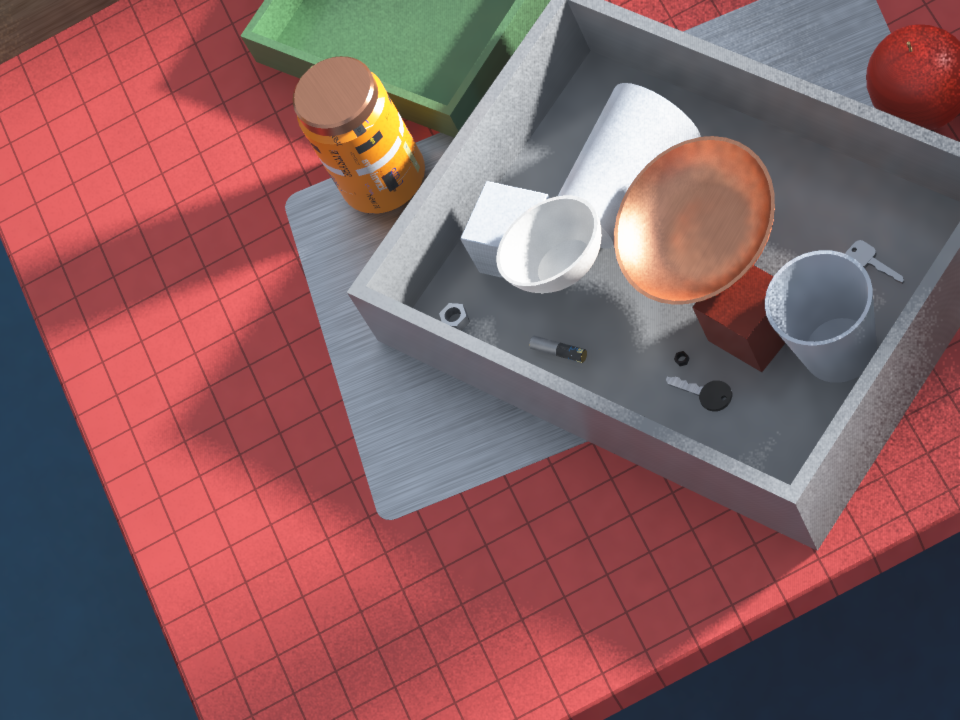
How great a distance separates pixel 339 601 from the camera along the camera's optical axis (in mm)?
2519

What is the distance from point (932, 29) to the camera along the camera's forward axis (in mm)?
2532

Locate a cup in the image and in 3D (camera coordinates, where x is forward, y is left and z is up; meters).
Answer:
(624, 149), at (2.550, -0.107, 0.156)

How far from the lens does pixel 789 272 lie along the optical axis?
2.455 metres

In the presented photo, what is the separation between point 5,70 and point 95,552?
684 mm

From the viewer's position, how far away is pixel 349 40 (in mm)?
2765

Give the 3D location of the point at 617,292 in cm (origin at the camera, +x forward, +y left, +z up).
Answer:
(257.5, -10.3, 5.1)

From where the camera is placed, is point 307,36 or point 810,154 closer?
point 810,154

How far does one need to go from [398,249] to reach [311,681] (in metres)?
0.332

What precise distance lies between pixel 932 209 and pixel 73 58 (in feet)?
2.469

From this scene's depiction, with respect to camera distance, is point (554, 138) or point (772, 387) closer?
point (772, 387)

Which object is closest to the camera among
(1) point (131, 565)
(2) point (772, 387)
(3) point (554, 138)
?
(2) point (772, 387)

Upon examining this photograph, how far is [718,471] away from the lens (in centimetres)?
240.2

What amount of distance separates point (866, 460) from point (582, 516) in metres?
0.213

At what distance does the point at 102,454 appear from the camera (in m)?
2.643

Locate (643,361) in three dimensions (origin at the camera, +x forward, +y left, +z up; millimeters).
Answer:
(2539, -121, -1)

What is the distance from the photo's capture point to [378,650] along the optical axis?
2490mm

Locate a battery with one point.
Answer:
(558, 349)

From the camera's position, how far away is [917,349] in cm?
243.3
